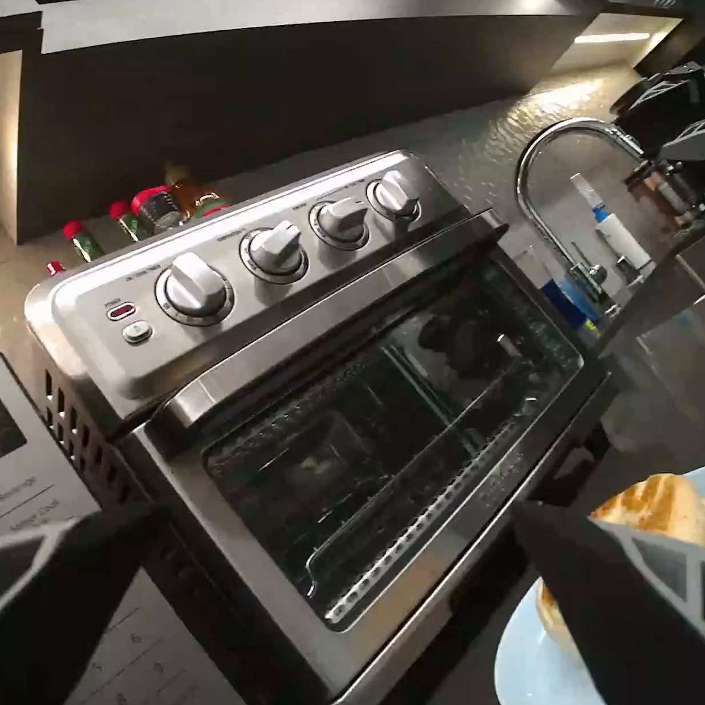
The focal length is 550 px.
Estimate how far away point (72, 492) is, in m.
0.255
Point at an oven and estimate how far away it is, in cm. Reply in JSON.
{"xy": [340, 445], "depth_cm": 35.8}
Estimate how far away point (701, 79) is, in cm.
44.5
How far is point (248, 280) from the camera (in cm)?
37.7
